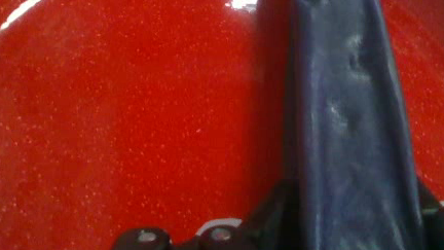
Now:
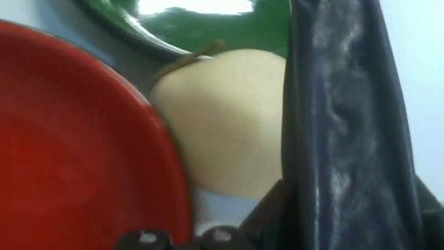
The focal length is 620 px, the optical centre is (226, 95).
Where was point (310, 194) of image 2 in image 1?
moved
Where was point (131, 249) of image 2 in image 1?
on the gripper
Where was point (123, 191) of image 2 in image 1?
out of view
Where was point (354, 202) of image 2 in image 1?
moved
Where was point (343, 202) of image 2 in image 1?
moved
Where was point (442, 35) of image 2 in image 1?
out of view
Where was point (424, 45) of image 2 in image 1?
out of view
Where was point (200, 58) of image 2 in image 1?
out of view
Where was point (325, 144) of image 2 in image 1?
moved
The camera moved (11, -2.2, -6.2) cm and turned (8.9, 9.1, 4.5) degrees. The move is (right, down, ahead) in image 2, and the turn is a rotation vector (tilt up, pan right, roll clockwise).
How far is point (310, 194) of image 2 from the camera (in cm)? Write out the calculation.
Same point in image 1: it moved, so can't triangulate
Estimated depth ≈ 15.4 cm
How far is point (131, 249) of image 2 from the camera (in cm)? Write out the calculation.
Same point in image 1: it moves with the camera, so can't triangulate
Estimated depth ≈ 13.2 cm
